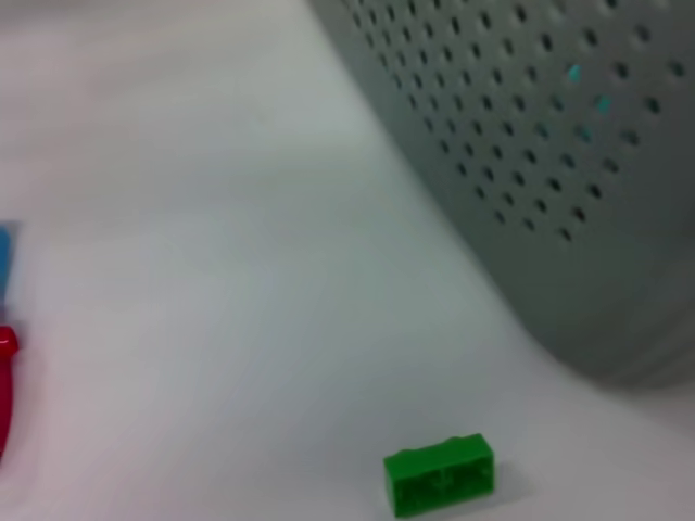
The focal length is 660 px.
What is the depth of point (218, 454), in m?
0.20
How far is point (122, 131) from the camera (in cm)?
25.7
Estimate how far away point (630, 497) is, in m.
0.20
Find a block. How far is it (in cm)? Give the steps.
Location: (450, 472)
Opposite edges: (387, 488), (493, 461)
Size in the image = sqrt((493 - 387)^2 + (488 - 461)^2) = 109 px
Physical size: about 3.2 cm
Distance = focal length * physical size / size in the image = 660 * 3.2 / 109 = 19.4 cm
